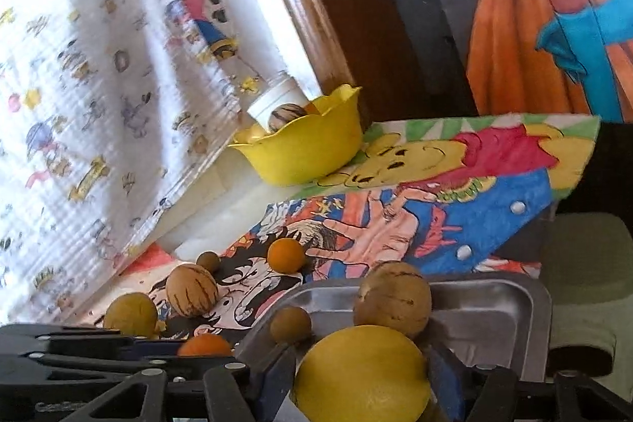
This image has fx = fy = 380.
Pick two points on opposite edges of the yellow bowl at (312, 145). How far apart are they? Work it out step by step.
Actual size: about 16.7 cm
Edge pixels: (252, 166), (359, 118)
Size in the image = sqrt((359 - 252)^2 + (166 - 118)^2) = 117 px
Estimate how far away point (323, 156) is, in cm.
50.3
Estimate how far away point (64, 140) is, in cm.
36.5
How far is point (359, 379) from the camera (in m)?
0.13
